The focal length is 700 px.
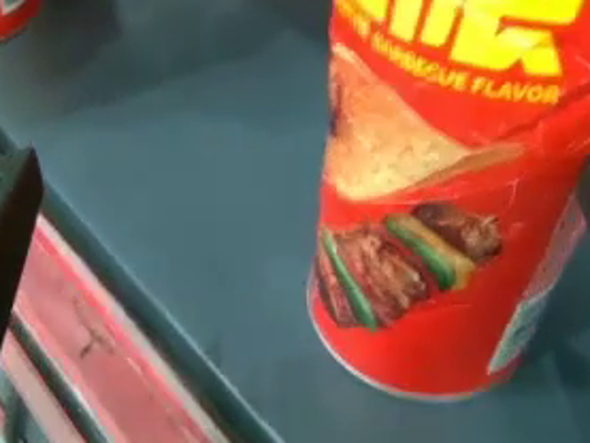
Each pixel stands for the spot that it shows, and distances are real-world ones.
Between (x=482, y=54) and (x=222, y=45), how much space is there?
20.3cm

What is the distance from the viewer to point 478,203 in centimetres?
13.3

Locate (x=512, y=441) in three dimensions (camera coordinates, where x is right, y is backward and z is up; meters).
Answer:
(0.055, -0.184, -0.057)

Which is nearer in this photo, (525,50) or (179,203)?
(525,50)

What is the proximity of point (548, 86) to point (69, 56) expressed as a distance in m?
0.23

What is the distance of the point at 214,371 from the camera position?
19.6cm

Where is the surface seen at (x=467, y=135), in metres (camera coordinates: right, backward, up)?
(0.030, -0.122, 0.015)

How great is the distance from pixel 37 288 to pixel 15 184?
133mm

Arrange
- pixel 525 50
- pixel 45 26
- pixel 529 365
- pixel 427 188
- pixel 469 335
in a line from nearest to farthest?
1. pixel 525 50
2. pixel 427 188
3. pixel 469 335
4. pixel 529 365
5. pixel 45 26

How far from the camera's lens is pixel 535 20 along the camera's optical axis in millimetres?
104

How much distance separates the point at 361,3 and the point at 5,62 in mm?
218

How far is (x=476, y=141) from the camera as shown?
4.84 inches

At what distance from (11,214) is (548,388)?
0.494 feet

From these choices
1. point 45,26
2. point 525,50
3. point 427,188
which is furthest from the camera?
point 45,26

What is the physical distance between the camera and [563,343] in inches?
8.02

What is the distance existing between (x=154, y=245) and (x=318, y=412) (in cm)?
7.6

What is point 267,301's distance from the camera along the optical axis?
0.695 feet

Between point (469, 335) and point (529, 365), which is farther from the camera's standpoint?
point (529, 365)

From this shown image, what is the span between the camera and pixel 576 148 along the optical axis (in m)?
0.12

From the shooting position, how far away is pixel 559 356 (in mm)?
201

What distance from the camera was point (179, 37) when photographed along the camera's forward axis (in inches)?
11.82

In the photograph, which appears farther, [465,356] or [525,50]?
[465,356]

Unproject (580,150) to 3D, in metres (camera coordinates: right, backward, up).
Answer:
(0.050, -0.125, 0.013)
